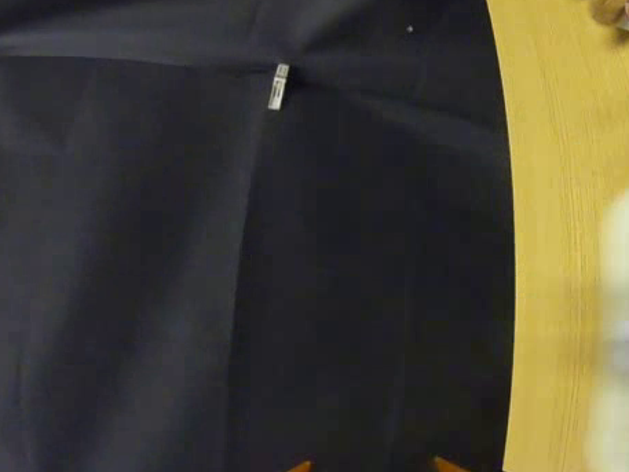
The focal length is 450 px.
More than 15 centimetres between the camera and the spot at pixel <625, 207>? yes
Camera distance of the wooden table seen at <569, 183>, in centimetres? approximately 42.9 centimetres
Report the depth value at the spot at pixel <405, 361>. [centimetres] approximately 82.1 centimetres
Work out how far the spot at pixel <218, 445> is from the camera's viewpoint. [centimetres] approximately 70.8 centimetres
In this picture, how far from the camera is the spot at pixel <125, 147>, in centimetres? approximately 78.7 centimetres
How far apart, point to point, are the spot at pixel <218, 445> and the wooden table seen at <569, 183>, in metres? approximately 0.721 metres
